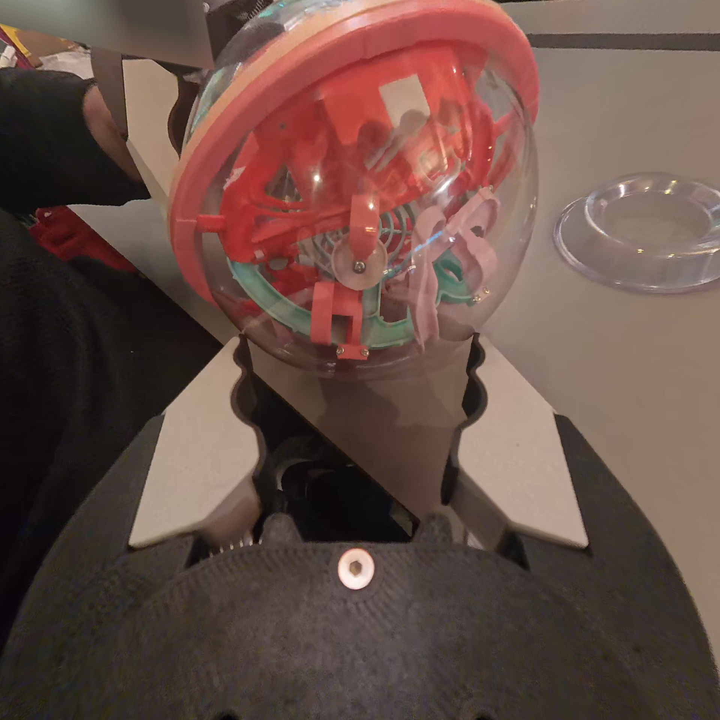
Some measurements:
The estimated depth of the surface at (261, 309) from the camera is 11 centimeters.
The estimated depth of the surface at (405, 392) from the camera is 19 centimeters.
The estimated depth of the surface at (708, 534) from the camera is 13 centimeters.
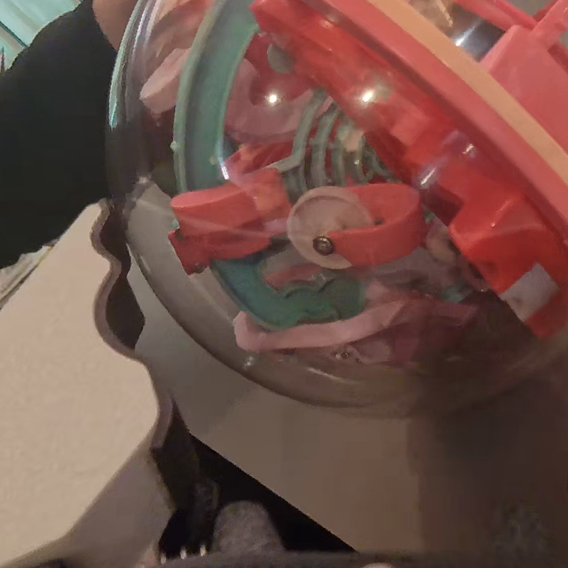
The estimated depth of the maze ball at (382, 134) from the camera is 9 centimeters.
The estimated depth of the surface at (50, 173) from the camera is 31 centimeters.
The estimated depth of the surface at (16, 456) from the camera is 8 centimeters.
